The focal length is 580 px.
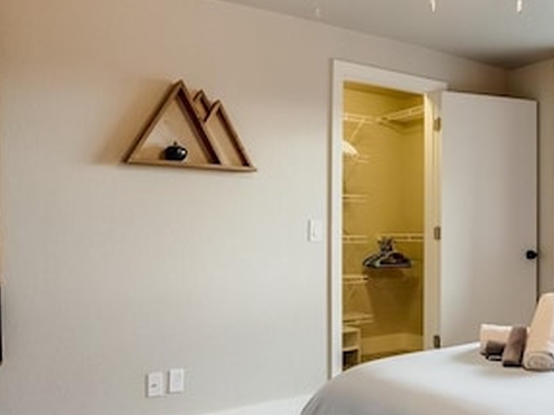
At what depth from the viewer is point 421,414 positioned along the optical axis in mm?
1483

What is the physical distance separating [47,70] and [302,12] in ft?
4.40

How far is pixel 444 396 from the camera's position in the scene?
4.92 feet

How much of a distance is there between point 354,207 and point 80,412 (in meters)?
2.92

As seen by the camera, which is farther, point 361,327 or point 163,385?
point 361,327

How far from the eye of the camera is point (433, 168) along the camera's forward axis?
3921 mm

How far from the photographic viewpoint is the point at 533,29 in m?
3.39

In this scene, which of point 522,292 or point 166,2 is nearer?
point 166,2

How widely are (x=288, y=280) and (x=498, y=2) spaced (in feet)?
6.43

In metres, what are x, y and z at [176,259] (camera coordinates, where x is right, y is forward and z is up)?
(-0.49, 3.22, -0.28)

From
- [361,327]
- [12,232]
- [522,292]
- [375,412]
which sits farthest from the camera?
[361,327]

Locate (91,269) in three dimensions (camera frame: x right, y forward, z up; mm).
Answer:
(-844, 3047, -305)

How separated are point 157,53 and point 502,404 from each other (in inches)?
99.4

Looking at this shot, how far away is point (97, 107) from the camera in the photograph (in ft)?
10.2

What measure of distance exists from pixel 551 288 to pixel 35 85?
3296mm

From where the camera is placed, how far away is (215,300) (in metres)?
3.29

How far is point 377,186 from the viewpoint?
5292 millimetres

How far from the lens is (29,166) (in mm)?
2957

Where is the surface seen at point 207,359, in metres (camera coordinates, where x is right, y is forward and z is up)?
(-0.35, 3.26, -0.83)

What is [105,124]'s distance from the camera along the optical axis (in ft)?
10.2

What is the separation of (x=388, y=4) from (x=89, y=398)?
8.27 ft

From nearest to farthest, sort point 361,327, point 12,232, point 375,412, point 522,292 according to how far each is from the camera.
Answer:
point 375,412 < point 12,232 < point 522,292 < point 361,327
